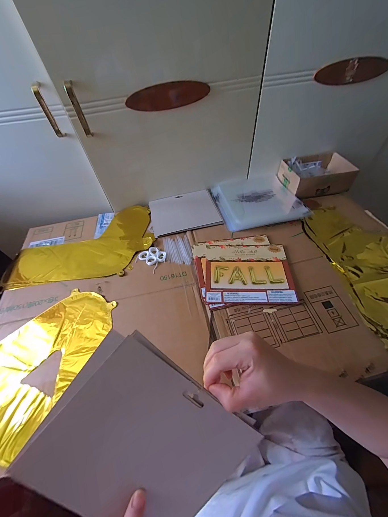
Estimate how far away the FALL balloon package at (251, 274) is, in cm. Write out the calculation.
Opposite edges: (205, 274), (291, 274)
Actual span ≈ 20.2 cm
Span in the image = 291 - 205 = 86 px
Focal length ≈ 210 px
Depth = focal length × actual span / span in the image = 210 × 20.2 / 86 = 49.3 cm
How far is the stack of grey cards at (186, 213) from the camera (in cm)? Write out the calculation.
Opposite edges: (151, 221), (217, 207)
Actual span ≈ 20.5 cm
Span in the image = √((217 - 151)² + (221 - 207)²) = 67 px
Depth = focal length × actual span / span in the image = 210 × 20.5 / 67 = 64.3 cm
